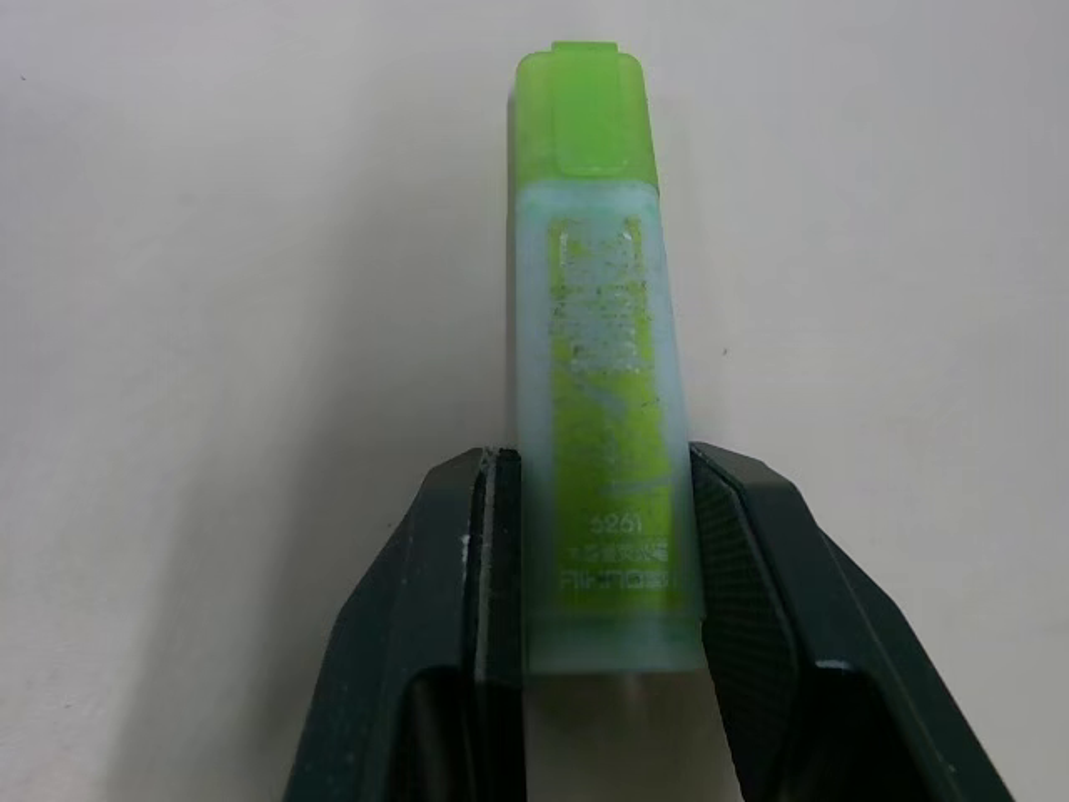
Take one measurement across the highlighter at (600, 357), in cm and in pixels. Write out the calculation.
Physical span ≈ 2.2 cm
Edges: (514, 362), (674, 353)
Apparent span = sqrt((674 - 514)^2 + (362 - 353)^2) = 160 px
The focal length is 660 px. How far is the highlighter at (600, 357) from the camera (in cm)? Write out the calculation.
Depth = focal length * physical span / apparent span = 660 * 2.2 / 160 = 9.1 cm
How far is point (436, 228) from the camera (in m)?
0.124
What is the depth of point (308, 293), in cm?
11.6
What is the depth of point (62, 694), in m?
0.087
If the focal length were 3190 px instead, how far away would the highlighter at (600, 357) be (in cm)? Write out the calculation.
Depth = focal length * physical span / apparent span = 3190 * 2.2 / 160 = 43.9 cm
